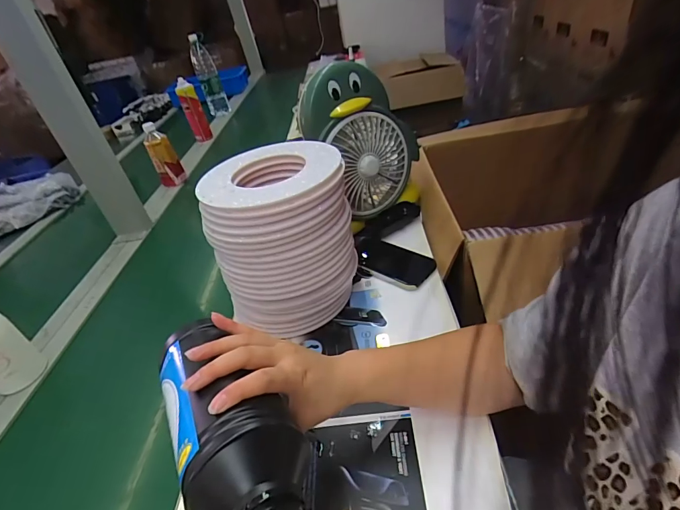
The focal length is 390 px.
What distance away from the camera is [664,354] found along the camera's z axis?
247 millimetres

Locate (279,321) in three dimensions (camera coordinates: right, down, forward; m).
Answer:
(-0.086, 0.095, 0.559)

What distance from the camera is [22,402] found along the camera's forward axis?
1.950 feet

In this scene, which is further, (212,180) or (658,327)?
(212,180)

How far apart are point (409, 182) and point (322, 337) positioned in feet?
1.288

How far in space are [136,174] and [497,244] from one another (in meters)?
1.660

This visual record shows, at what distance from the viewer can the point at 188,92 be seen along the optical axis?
1380 mm

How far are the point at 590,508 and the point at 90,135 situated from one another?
101.2 cm

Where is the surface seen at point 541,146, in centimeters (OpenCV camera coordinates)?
(47.0, -25.3, 91.5)

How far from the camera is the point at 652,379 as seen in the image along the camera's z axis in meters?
0.255

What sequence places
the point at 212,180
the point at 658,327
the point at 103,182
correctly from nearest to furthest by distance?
the point at 658,327 → the point at 212,180 → the point at 103,182

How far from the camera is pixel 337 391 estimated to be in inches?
14.11

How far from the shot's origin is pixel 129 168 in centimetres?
168.1

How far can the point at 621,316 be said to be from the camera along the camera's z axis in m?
0.274

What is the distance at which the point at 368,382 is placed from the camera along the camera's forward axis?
15.04 inches

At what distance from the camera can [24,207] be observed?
112.9 cm

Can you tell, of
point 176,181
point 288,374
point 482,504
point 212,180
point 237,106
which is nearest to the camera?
point 288,374

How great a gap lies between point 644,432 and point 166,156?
118.3 cm

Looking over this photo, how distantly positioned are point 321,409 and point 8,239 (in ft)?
3.879

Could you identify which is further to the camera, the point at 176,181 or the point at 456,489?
the point at 176,181

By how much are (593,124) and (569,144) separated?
6.0 cm

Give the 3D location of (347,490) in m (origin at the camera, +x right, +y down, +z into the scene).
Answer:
(0.007, 0.238, 0.397)

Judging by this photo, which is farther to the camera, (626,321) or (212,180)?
(212,180)
